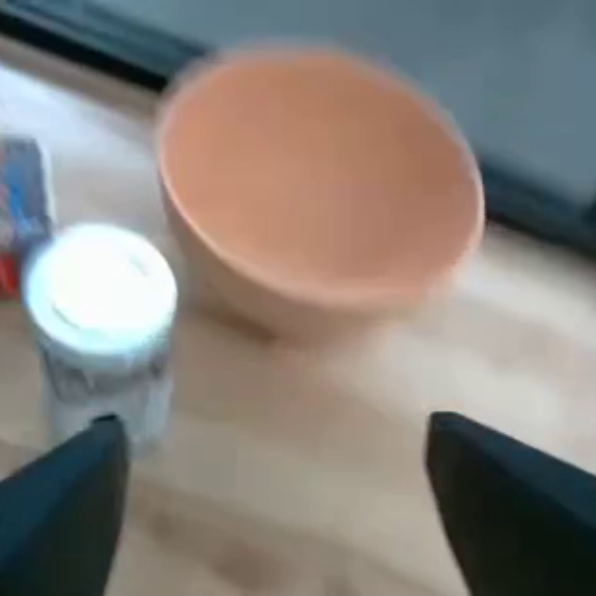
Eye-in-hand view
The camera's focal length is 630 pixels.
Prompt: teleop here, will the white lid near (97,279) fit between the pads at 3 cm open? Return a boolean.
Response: false

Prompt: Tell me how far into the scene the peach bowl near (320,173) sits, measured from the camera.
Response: approximately 33.5 cm

